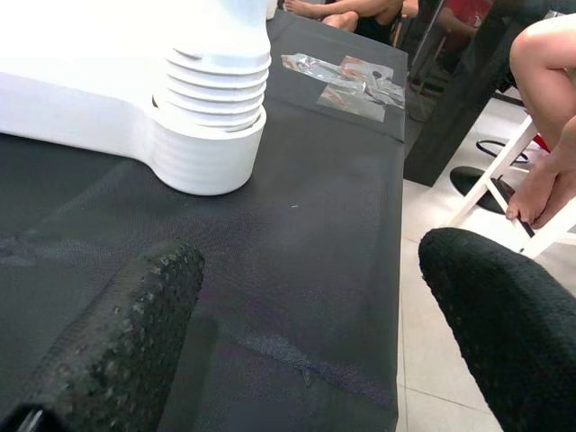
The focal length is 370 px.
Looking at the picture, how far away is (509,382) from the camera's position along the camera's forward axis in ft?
0.22

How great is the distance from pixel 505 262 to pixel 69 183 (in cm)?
18.6

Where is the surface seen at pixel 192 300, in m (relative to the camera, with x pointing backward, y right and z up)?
(-0.093, -0.025, -0.022)

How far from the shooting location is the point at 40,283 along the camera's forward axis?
136 millimetres

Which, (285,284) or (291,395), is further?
(285,284)

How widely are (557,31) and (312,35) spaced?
2.229 ft

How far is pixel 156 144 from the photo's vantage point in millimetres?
175

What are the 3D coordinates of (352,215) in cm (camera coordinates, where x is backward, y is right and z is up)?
(-20.6, 3.4, 0.0)

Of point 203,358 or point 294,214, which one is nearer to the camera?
point 203,358

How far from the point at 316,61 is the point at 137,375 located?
1.220 ft

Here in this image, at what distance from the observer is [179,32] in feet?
0.47

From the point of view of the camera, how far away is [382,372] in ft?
0.46

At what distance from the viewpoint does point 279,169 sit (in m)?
0.22

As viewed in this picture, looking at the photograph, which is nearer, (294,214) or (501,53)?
(294,214)

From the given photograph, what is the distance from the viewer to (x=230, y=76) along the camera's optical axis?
15.3 cm

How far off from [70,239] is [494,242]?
155 millimetres

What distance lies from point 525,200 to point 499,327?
980mm

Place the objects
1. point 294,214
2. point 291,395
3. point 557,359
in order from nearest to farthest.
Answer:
1. point 557,359
2. point 291,395
3. point 294,214

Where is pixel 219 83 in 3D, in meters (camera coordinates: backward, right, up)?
(-0.153, -0.030, 0.055)

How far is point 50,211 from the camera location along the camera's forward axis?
16.3cm

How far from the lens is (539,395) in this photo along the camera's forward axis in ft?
0.20

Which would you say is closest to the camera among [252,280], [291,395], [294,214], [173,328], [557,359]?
[557,359]

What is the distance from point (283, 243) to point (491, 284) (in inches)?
4.47
